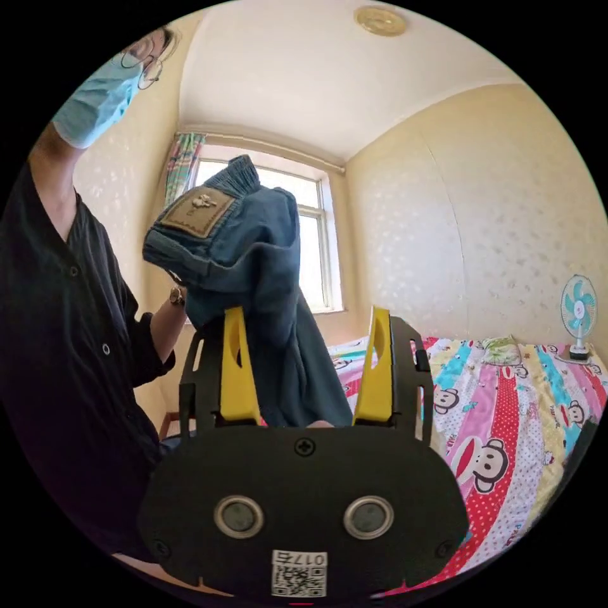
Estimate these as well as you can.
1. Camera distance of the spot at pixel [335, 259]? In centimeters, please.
219.4
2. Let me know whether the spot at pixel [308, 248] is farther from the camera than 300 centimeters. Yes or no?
no
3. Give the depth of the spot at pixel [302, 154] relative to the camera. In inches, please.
71.2
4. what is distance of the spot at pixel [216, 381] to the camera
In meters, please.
0.069
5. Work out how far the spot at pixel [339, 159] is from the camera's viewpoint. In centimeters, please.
203.6
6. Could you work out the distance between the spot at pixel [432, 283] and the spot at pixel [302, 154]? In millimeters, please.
2212
